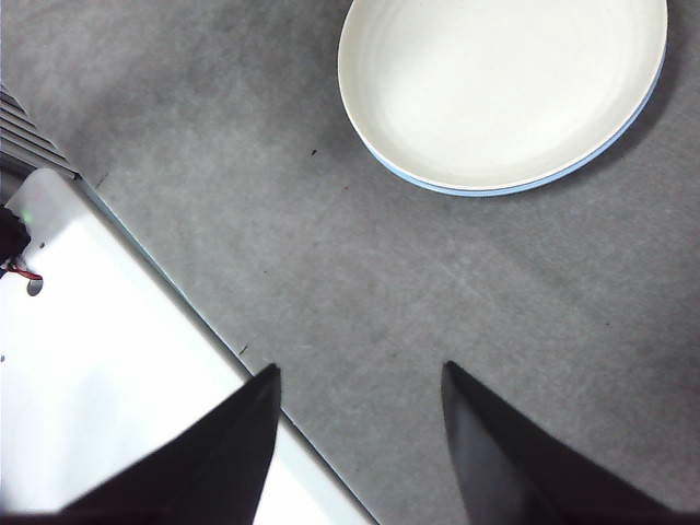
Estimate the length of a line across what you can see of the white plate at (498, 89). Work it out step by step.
Real size ≈ 18.8 cm
Opposite edges: (341, 98), (649, 98)
Apparent size = 649 - 341 = 308 px
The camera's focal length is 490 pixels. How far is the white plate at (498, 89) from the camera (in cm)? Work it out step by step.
Depth = focal length · real size / apparent size = 490 · 18.8 / 308 = 29.9 cm
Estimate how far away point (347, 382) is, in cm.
32.6
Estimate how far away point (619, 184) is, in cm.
29.8
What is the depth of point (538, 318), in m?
0.295
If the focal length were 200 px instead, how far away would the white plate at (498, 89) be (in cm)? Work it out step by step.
Depth = focal length · real size / apparent size = 200 · 18.8 / 308 = 12.2 cm
